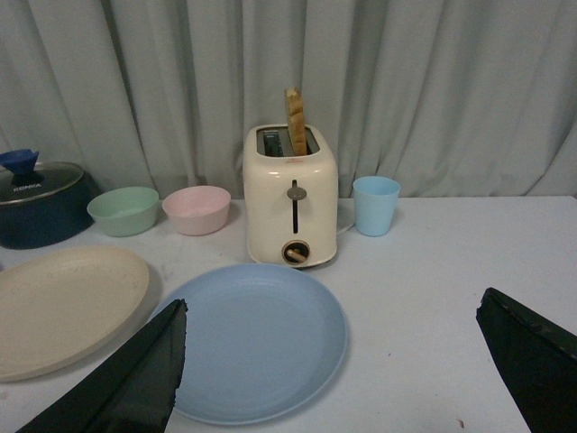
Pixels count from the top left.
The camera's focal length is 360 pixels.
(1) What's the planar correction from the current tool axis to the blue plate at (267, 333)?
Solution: 1.4 inches left, 10.2 inches down
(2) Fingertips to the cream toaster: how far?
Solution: 14.1 inches
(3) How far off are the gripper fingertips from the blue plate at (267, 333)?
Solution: 13.6 inches
